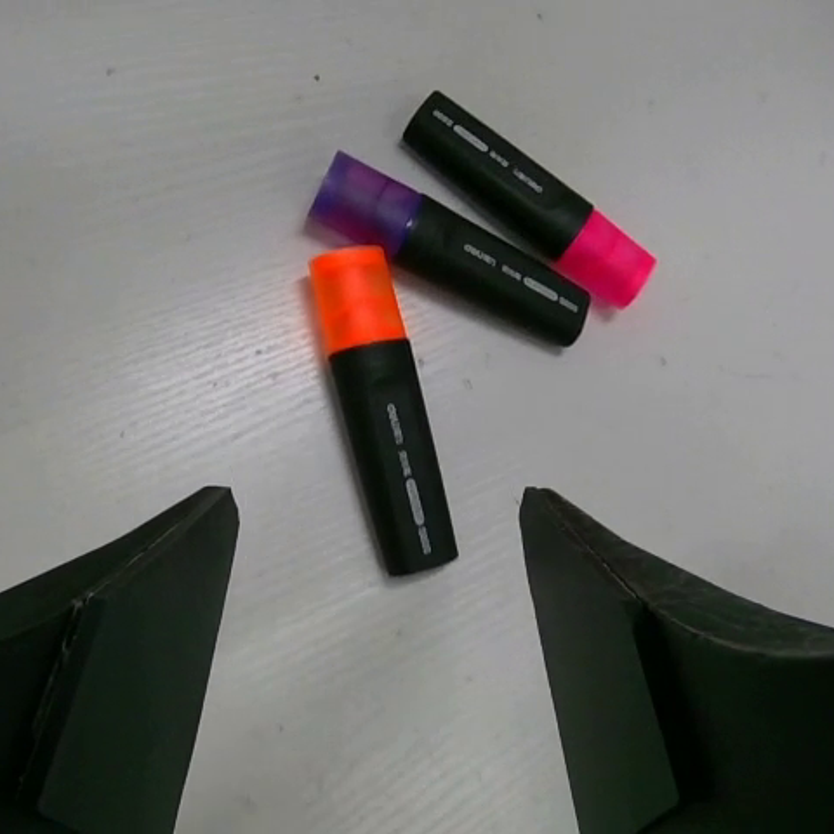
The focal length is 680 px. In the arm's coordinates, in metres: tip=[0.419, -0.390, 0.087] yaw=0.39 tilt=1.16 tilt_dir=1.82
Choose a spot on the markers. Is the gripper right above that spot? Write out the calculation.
Markers: at (381, 426)
Going straight down, the gripper lands at: (315, 531)
Gap right in the image: about 0.016 m
Gap up in the image: about 0.031 m
Image right, in the arm's axes = (cos(yaw), sin(yaw)) = (cos(0.39), sin(0.39)) = (0.925, 0.380)
Image up, in the arm's axes = (-sin(yaw), cos(yaw)) = (-0.380, 0.925)
Move = gap right * image right + gap up * image up = 0.016 * (0.925, 0.380) + 0.031 * (-0.380, 0.925) = (0.003, 0.035) m
Target = tip + move = (0.419, -0.390) + (0.003, 0.035) = (0.422, -0.355) m
Distance to move = sqrt(0.003^2 + 0.035^2) = 0.035 m
Lined up (within 0.02 m)? 0.035 >= 0.02, so no
